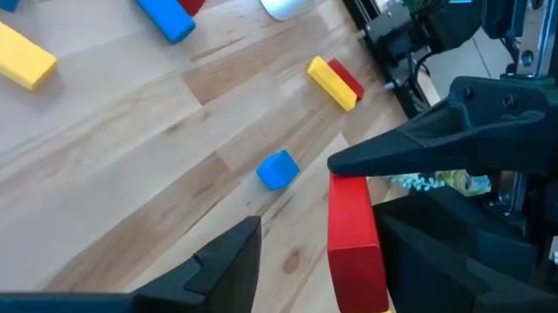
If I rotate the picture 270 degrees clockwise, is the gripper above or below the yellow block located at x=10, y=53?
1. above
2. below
1.
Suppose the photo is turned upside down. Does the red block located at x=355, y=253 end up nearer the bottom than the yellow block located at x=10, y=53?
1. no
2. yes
1.
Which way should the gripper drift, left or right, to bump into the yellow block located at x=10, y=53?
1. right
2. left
2.
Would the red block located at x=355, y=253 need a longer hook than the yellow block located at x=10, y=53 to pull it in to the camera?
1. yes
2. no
2.
